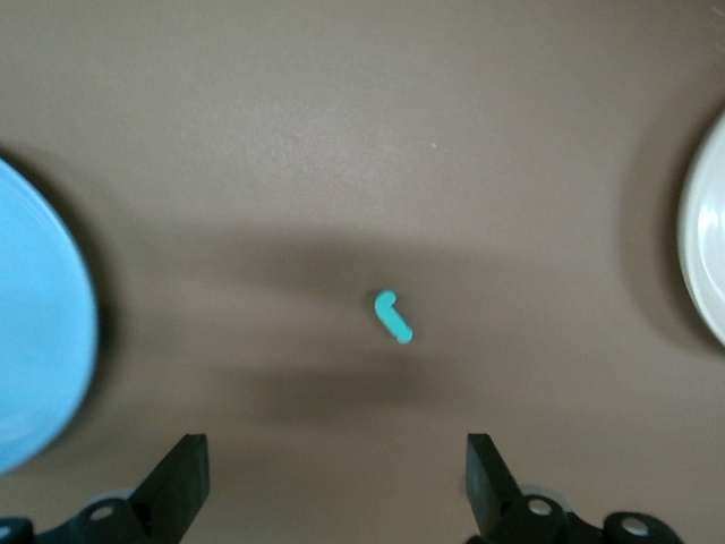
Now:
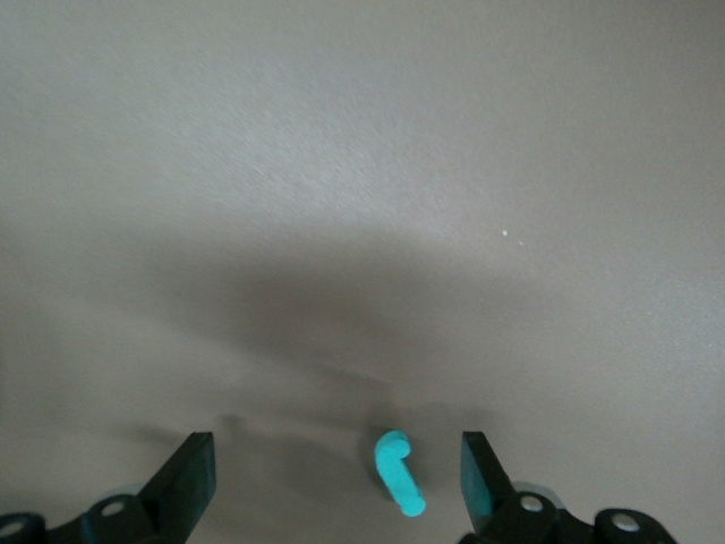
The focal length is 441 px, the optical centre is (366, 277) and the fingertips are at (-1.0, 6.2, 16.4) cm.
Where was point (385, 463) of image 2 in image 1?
[382, 309]
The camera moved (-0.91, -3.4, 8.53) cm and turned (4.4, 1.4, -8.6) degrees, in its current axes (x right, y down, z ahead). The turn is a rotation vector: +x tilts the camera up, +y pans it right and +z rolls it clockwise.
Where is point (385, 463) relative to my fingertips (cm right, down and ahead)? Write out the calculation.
In image 1: (382, 309)
Lens distortion: small
With the camera's turn undone = (382, 309) rotated by (-4.4, -1.4, 8.6) degrees = (364, 344)
Disparity in y = 344 - 463 = -119 px
Pixels from centre = 344 - 277 = 67 px
Depth = (focal length * move down - pixels from centre * move ahead) / disparity = (441 * (-3.4) - 67 * 8.53) / (-119) = (-1499.4 - 571.51) / (-119) = -2070.91 / (-119) = 17.4 cm
Right of the camera = (x - centre x) * depth / focal length = (385 - 366) * 17.4 / 441 = 0.7 cm
Down from the camera = (y - centre y) * depth / focal length = (463 - 277) * 17.4 / 441 = 7.3 cm
Offset = (right, down, depth) - fingertips = (0.7, 7.3, 17.4) - (-1.0, 6.2, 16.4) = (1.7, 1.1, 1.0) cm
Between the fingers? maybe
